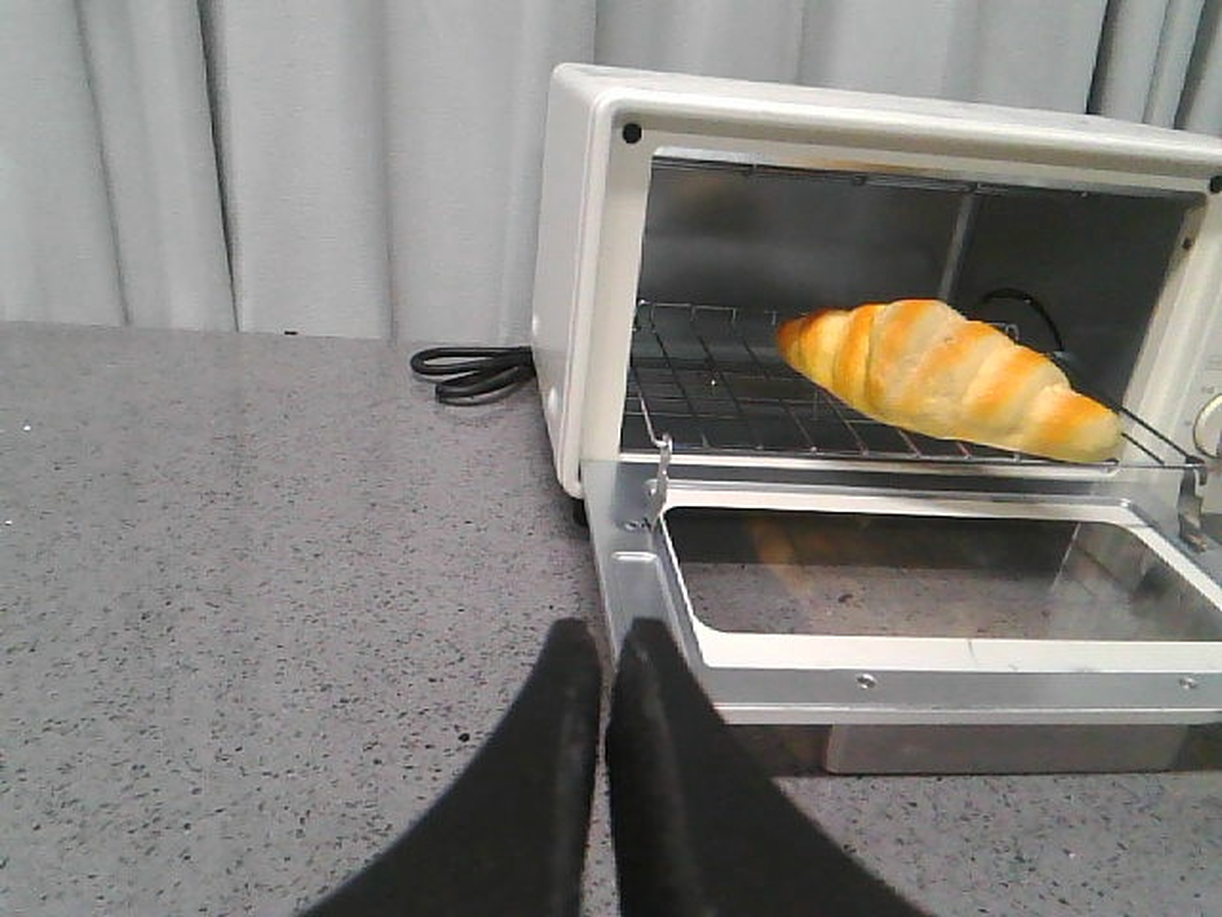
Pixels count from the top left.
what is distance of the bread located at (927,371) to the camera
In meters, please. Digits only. 0.402
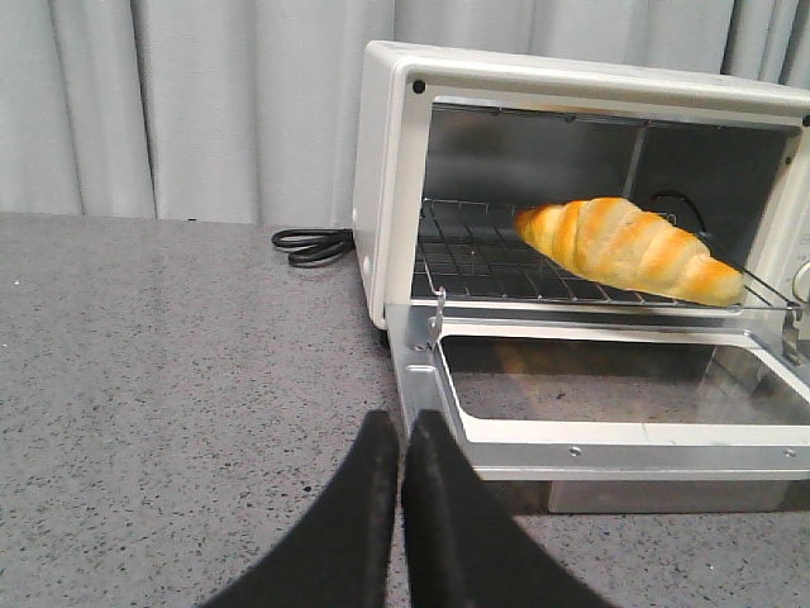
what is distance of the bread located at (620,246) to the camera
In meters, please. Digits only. 0.399
